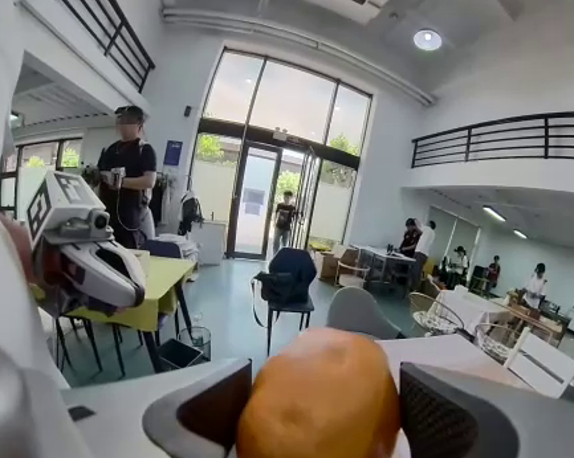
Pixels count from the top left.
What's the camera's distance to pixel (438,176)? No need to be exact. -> Roughly 11 ft.
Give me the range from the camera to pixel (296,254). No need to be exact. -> Roughly 6 ft.
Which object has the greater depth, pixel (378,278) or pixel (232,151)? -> Pixel (232,151).
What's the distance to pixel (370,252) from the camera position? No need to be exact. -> Roughly 12 ft.
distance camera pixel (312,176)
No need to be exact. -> Roughly 14 ft.
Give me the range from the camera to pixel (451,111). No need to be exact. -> Roughly 11 ft.
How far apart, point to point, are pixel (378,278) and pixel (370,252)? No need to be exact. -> Roughly 2 ft.
